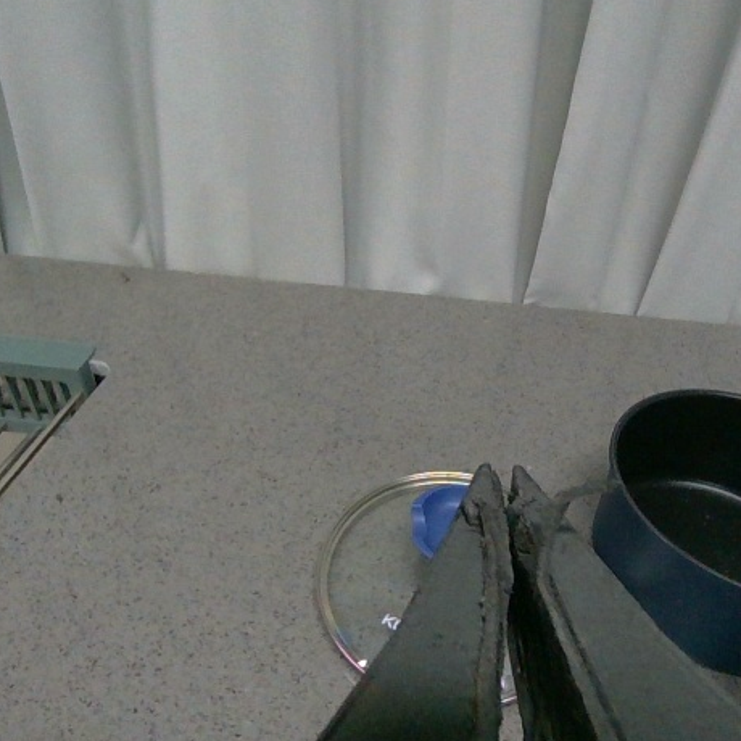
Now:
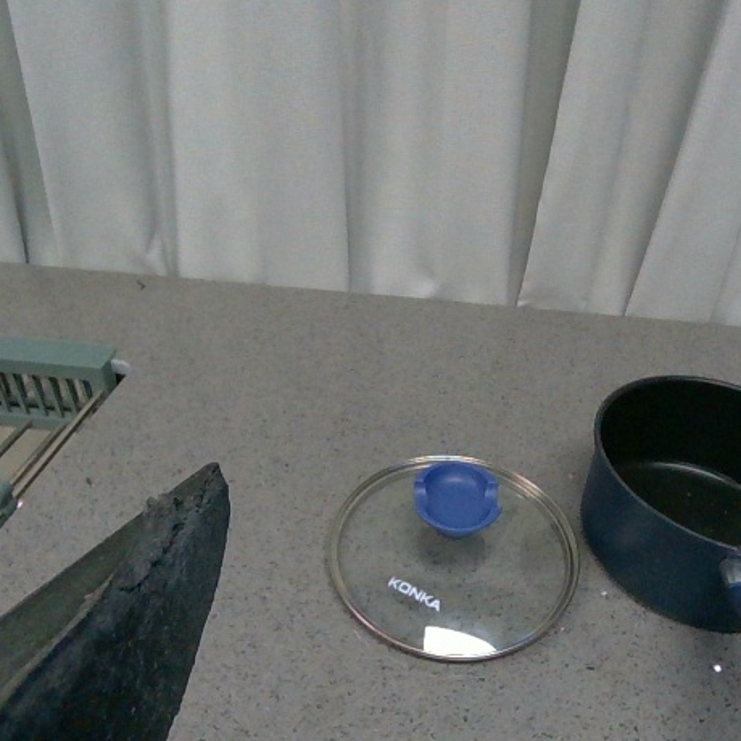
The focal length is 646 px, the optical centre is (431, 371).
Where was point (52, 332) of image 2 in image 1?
[28, 329]
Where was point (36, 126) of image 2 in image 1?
[10, 107]
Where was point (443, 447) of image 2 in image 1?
[444, 461]
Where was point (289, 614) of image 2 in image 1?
[273, 654]
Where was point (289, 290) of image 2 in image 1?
[282, 285]
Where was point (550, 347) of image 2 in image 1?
[558, 349]
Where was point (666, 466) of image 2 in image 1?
[683, 485]
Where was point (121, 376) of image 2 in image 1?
[100, 377]
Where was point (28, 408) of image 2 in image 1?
[2, 409]
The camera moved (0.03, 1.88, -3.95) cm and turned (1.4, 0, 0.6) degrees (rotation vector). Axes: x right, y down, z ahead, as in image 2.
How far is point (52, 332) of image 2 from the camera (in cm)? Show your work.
Same point in image 1: (28, 329)
Lens distortion: small
With the camera's turn undone = (28, 329) rotated by (-1.4, 0, -0.6) degrees = (28, 349)
Shift in x = 28 - 52 = -24 px
Pixels from centre = 28 - 431 = -403 px
Depth = (focal length * move right - pixels from centre * move ahead) / shift = (646 * 0.03 - (-403) * (-3.95)) / (-24) = (19.38 - 1591.85) / (-24) = -1572.47 / (-24) = 65.5 cm
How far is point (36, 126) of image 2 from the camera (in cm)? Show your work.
Same point in image 1: (10, 107)
Lens distortion: small
With the camera's turn undone = (10, 107) rotated by (-1.4, 0, -0.6) degrees = (11, 130)
Shift in x = 11 - 36 = -25 px
Pixels from centre = 11 - 431 = -420 px
Depth = (focal length * move right - pixels from centre * move ahead) / shift = (646 * 0.03 - (-420) * (-3.95)) / (-25) = (19.38 - 1659) / (-25) = -1639.62 / (-25) = 65.6 cm
